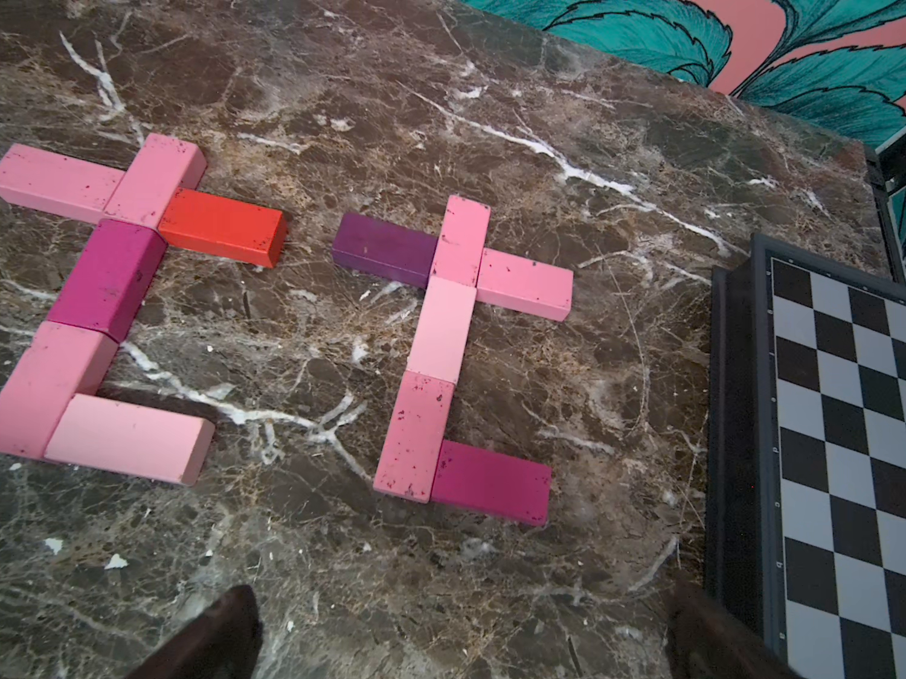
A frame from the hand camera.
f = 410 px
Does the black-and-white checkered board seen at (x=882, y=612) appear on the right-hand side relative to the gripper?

yes

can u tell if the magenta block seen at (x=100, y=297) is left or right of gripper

left

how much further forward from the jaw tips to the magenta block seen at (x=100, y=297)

13.7 cm

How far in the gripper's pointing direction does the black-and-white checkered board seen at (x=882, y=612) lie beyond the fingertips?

6.8 cm

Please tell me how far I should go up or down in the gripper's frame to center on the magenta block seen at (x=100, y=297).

2.7 cm up

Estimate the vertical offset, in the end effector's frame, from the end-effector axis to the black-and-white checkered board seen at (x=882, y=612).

9.9 cm down

